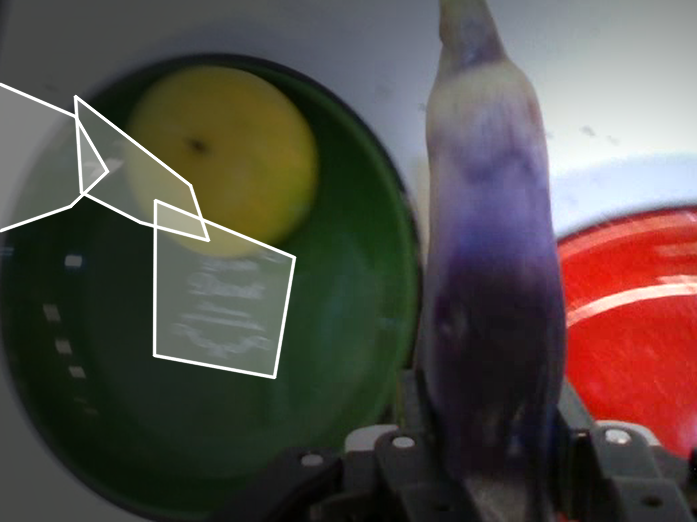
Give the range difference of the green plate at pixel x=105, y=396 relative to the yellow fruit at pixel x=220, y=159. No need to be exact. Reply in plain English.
Relative to the yellow fruit at pixel x=220, y=159, the green plate at pixel x=105, y=396 is further back by 3 in.
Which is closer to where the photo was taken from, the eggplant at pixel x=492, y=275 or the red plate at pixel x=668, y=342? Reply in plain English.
Out of the eggplant at pixel x=492, y=275 and the red plate at pixel x=668, y=342, closest to the camera is the eggplant.
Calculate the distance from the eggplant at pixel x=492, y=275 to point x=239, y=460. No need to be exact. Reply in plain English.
The Euclidean distance from the eggplant at pixel x=492, y=275 to point x=239, y=460 measures 11 in.
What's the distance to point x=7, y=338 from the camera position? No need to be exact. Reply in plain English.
Judging by eye, point x=7, y=338 is 16 in from the camera.
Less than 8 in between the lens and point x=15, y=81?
no
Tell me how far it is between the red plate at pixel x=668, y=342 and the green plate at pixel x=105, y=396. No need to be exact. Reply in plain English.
As the crow flies, the red plate at pixel x=668, y=342 to the green plate at pixel x=105, y=396 is 11 in.
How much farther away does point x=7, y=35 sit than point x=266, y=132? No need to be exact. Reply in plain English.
Point x=7, y=35 is more remote from the camera than point x=266, y=132 by 5 in.
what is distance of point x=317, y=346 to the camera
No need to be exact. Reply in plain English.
From where the picture was taken, point x=317, y=346 is about 15 in away.
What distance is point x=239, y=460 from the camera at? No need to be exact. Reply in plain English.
Relative to the camera, point x=239, y=460 sits at a depth of 15 in.
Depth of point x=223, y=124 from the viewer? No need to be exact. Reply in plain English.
In this image, the depth of point x=223, y=124 is roughly 13 in.
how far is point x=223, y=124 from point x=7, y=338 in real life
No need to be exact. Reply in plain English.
A straight line from point x=7, y=338 to point x=223, y=124 would be 7 in long.
